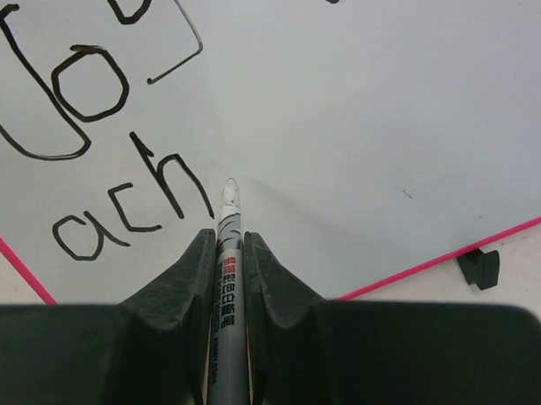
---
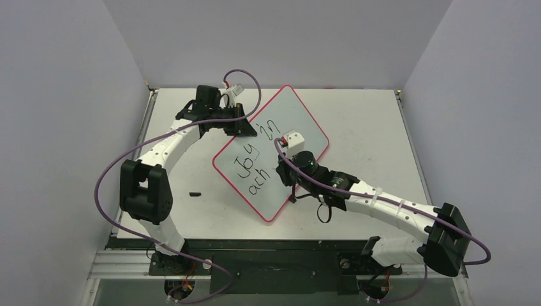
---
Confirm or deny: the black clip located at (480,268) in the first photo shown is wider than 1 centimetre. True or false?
true
